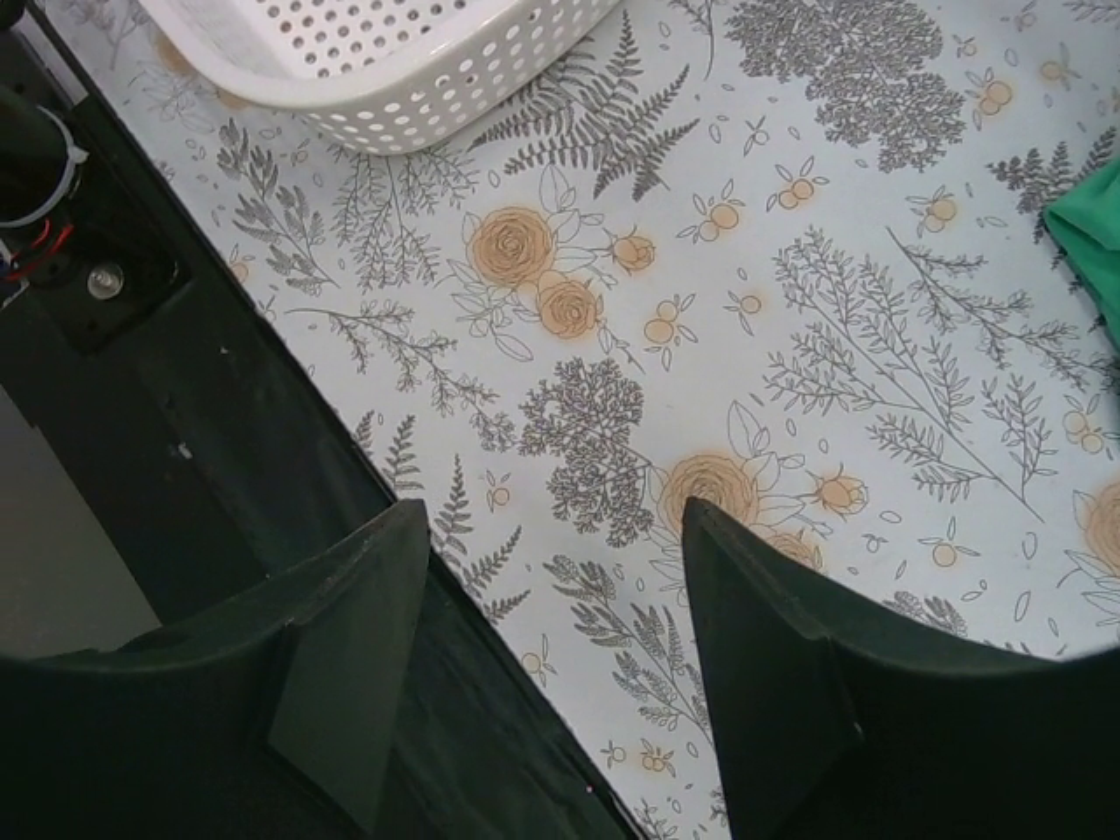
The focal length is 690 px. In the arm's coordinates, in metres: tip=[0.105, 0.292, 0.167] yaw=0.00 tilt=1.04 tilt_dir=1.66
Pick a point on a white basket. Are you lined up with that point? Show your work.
White basket: at (387, 74)
Going straight down, the gripper lands at: (610, 530)
Gap right in the picture ≈ -0.071 m
Gap up in the picture ≈ 0.159 m
Picture right, in the arm's axes = (cos(yaw), sin(yaw)) = (cos(0.00), sin(0.00)) = (1.000, 0.000)
Picture up, in the arm's axes = (-sin(yaw), cos(yaw)) = (0.000, 1.000)
Move = gap right * picture right + gap up * picture up = -0.071 * (1.000, 0.000) + 0.159 * (0.000, 1.000) = (-0.071, 0.159) m
Target = tip + move = (0.105, 0.292) + (-0.071, 0.159) = (0.034, 0.451) m
Length of the move = sqrt((-0.071)^2 + 0.159^2) = 0.174 m
Lined up (within 0.02 m)? 0.174 >= 0.02, so no
